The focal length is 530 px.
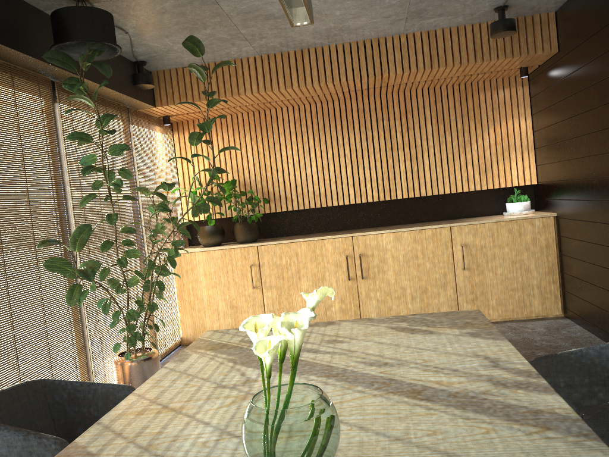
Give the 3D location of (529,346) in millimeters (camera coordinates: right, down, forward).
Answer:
(2328, 1218, 5468)

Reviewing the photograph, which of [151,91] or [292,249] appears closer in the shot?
[151,91]

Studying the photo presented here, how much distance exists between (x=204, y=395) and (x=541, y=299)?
17.4 feet

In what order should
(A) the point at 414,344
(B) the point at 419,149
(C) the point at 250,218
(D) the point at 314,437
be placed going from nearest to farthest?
(D) the point at 314,437, (A) the point at 414,344, (B) the point at 419,149, (C) the point at 250,218

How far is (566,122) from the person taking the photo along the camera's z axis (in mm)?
5749

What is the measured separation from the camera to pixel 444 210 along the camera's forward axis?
7.32 meters

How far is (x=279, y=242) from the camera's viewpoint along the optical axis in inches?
268

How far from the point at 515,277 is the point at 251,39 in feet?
13.7

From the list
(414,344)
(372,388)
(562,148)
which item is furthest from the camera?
(562,148)

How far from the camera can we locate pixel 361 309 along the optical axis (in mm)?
6734

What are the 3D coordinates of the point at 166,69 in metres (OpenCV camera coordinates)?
(-1.66, -1.90, 6.32)

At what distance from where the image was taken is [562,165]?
600 cm

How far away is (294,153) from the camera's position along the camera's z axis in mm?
7324

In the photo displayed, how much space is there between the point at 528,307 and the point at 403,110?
2.99 metres

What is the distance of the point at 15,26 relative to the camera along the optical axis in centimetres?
389

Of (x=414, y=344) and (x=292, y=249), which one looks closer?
(x=414, y=344)

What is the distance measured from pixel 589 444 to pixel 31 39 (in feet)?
14.5

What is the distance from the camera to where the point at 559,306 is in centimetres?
643

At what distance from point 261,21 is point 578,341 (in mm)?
4529

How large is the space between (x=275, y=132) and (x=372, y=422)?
5.86 m

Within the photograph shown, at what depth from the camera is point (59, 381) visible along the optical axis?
2.91 meters

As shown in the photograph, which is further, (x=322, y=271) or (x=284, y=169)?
(x=284, y=169)

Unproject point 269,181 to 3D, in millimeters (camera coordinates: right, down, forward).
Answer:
(-496, -654, 7393)
